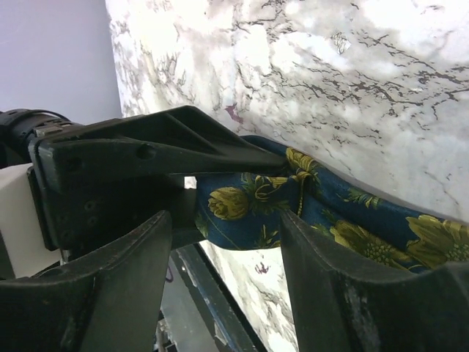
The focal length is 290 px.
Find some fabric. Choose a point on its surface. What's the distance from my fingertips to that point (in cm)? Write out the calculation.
Where the fingertips would meet: at (224, 215), depth ≈ 14.9 cm
Fabric: at (238, 204), depth ≈ 15.2 cm
Ahead = object depth − fingertip depth = 15.2 − 14.9 = 0.3 cm
Right of the fingertips ≈ 0.7 cm
Down from the fingertips ≈ -0.5 cm
Straight-line distance = √(ahead² + right² + down²) = √(0.3² + 0.7² + (-0.5)²) = 0.9 cm
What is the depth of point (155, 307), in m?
0.11
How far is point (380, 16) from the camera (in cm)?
11.3
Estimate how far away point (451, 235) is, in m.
0.10
